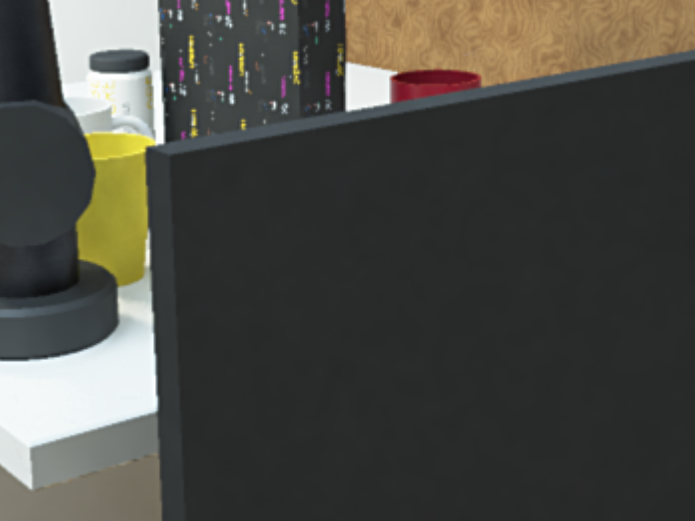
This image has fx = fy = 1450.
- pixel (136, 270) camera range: 106 centimeters
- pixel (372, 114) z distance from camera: 66 centimeters
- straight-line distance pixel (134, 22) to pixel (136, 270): 89 centimeters
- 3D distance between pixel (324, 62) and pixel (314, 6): 5 centimeters
